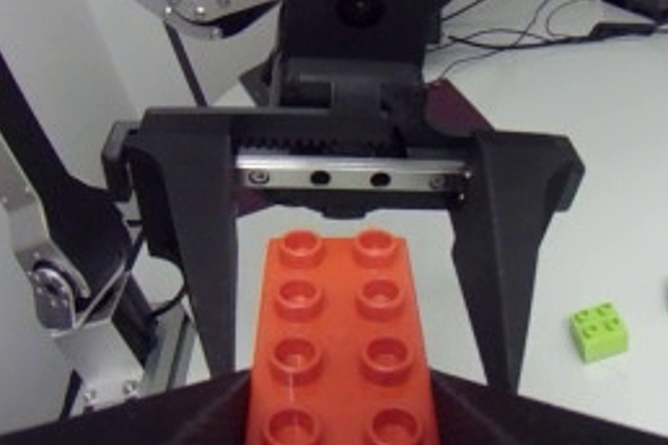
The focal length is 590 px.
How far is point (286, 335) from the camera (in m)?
0.104
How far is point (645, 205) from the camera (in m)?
0.475
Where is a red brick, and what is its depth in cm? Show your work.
Pixel: (340, 363)
Opposite edges: (252, 368), (428, 368)
Apparent size = 428 - 252 = 176 px
True size: about 3.1 cm
Depth = focal length * true size / apparent size = 590 * 3.1 / 176 = 10.4 cm
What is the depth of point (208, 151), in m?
0.167
